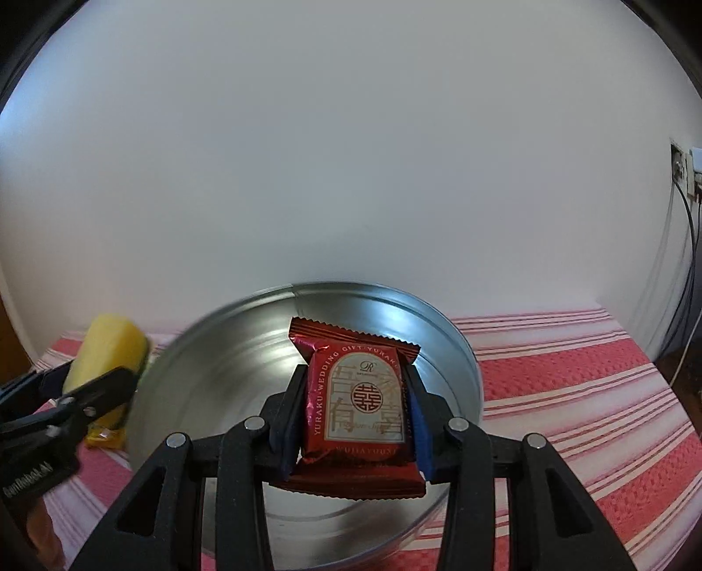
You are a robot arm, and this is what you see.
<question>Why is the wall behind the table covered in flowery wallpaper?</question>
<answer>It isn't, as the wall is plain and white with no flowery pattern.</answer>
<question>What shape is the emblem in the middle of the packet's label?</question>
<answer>The emblem is round.</answer>
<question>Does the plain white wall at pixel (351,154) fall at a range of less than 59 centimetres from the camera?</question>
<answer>yes</answer>
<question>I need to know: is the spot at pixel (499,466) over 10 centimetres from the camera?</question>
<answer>no</answer>
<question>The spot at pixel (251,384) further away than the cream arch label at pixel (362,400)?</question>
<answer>yes</answer>
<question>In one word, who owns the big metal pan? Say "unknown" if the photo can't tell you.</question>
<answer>Unknown</answer>
